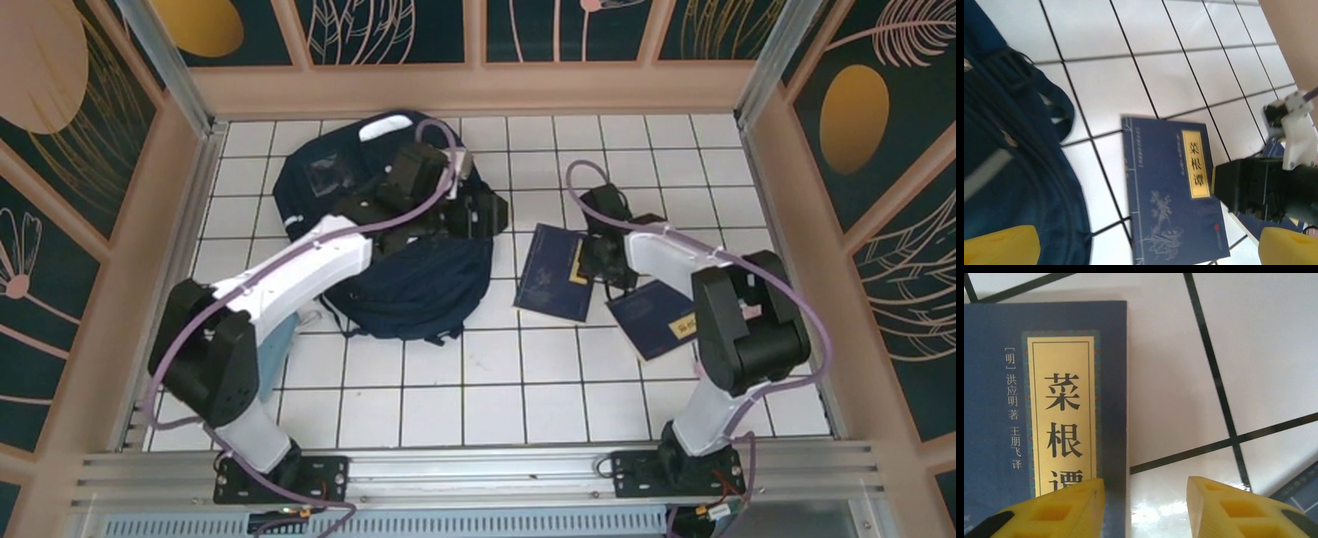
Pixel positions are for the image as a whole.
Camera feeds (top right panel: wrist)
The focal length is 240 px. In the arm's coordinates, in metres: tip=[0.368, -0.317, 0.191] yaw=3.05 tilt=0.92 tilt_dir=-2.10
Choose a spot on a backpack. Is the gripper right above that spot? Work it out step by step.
Backpack: pixel (1005, 154)
Spot straight below the gripper: (1077, 236)
Offset right in the picture ≈ -0.058 m
Offset up in the picture ≈ 0.055 m
Picture right, in the arm's axes = (cos(yaw), sin(yaw)) = (cos(3.05), sin(3.05)) = (-0.996, 0.091)
Picture up, in the arm's axes = (-sin(yaw), cos(yaw)) = (-0.091, -0.996)
Move = offset right × picture right + offset up × picture up = -0.058 × (-0.996, 0.091) + 0.055 × (-0.091, -0.996) = (0.053, -0.060) m
Target = tip + move = (0.368, -0.317) + (0.053, -0.060) = (0.421, -0.377) m
Length of the move = √(0.053² + (-0.060)²) = 0.080 m
Lined up (within 0.02 m)? 0.080 ≥ 0.02, so no
